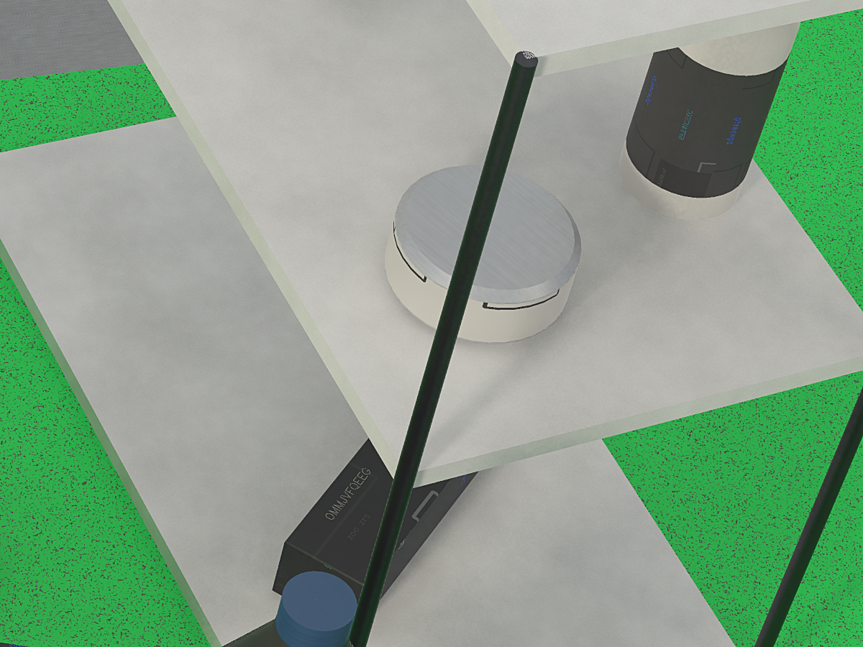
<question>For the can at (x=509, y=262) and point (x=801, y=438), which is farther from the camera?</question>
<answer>point (x=801, y=438)</answer>
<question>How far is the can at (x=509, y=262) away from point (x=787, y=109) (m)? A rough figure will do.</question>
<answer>around 0.6m</answer>
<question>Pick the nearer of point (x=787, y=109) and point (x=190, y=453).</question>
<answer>point (x=190, y=453)</answer>
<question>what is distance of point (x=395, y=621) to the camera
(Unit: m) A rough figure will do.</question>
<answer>around 1.8m</answer>
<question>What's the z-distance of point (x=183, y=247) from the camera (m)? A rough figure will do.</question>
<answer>around 2.0m</answer>
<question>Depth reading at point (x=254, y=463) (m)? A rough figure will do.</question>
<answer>around 1.9m</answer>
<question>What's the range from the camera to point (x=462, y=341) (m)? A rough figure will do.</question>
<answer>around 1.6m</answer>
